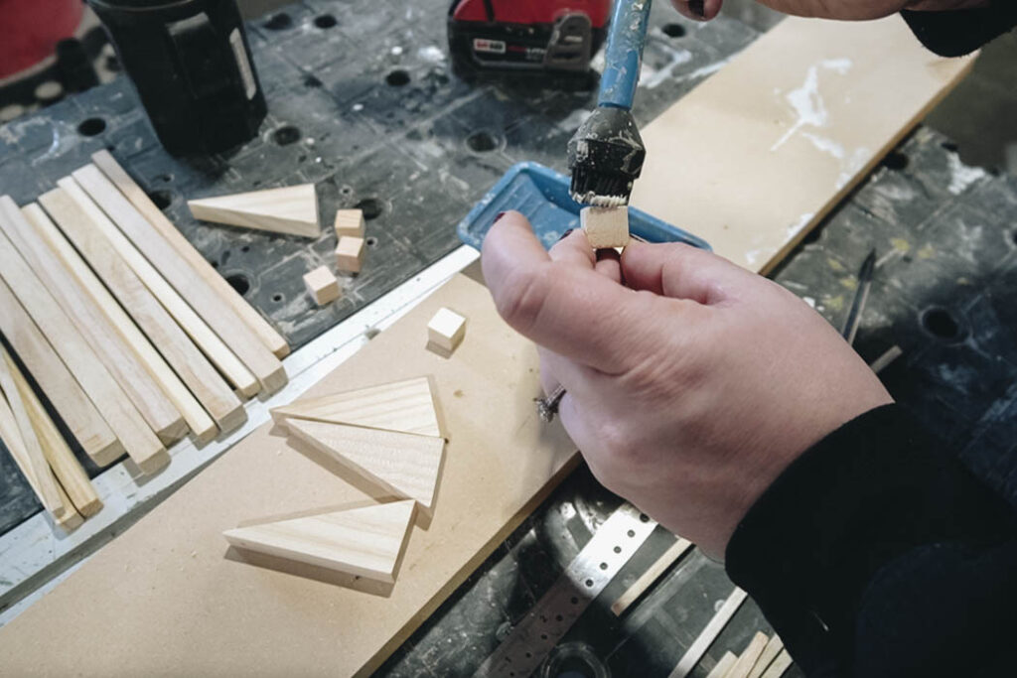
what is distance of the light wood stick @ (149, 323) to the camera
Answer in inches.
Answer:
18.7
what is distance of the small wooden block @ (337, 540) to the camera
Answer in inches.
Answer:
15.6
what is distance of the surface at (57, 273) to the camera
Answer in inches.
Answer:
19.3
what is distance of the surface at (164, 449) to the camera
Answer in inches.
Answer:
17.4
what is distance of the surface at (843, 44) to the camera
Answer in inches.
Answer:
26.7
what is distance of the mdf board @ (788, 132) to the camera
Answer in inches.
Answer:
24.1
